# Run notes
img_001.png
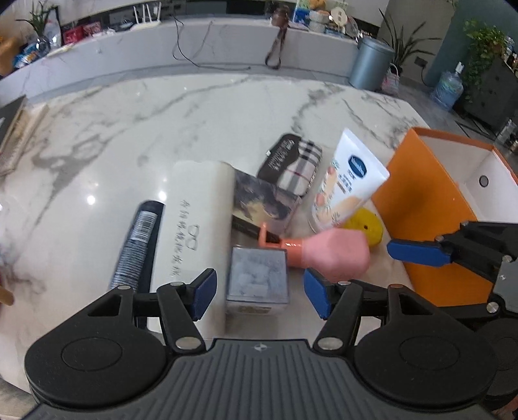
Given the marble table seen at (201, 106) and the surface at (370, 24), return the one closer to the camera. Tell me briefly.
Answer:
The marble table seen at (201, 106), it seems.
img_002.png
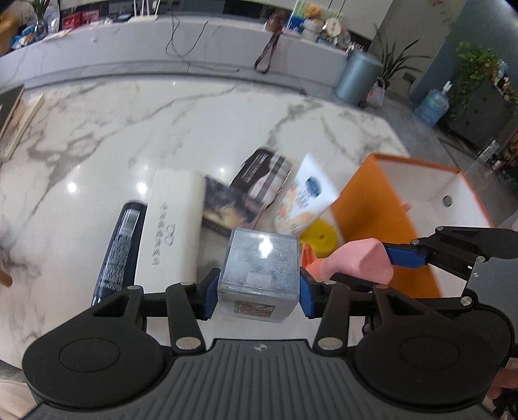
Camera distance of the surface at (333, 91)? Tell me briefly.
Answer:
164 centimetres or so.
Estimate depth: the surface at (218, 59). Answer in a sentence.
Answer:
It's roughly 139 centimetres from the lens.
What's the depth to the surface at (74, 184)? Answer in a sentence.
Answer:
The surface at (74, 184) sits about 27 centimetres away.
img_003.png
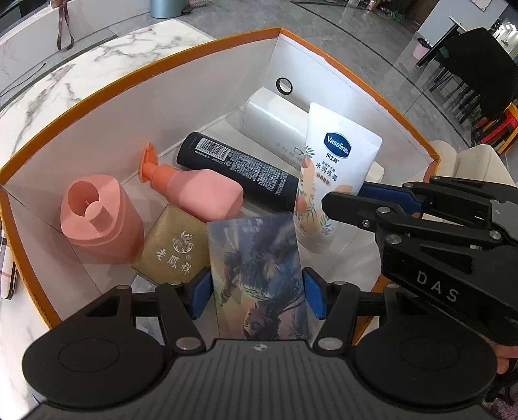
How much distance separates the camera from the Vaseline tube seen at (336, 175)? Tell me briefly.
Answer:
Roughly 15 centimetres.
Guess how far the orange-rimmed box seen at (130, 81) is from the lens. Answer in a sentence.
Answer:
The depth is 13 centimetres.
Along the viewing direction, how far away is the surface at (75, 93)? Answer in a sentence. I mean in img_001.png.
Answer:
I'd say 39 centimetres.
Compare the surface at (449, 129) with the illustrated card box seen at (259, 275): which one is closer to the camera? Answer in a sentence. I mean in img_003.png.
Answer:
The illustrated card box seen at (259, 275) is closest.
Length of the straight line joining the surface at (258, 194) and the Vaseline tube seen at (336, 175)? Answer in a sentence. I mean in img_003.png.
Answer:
It comes to 9 centimetres.
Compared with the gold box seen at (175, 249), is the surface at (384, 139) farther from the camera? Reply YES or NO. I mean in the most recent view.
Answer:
YES.
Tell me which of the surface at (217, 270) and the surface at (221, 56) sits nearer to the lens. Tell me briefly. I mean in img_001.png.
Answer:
the surface at (217, 270)
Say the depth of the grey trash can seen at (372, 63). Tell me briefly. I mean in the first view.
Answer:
Roughly 128 centimetres.
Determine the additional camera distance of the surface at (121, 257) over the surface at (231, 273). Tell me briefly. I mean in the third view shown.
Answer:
Just about 3 centimetres.
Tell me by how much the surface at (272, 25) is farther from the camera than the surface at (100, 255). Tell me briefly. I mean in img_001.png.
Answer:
103 centimetres more distance.
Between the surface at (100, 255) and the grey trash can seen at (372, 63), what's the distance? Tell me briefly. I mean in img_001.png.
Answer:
Around 178 centimetres.
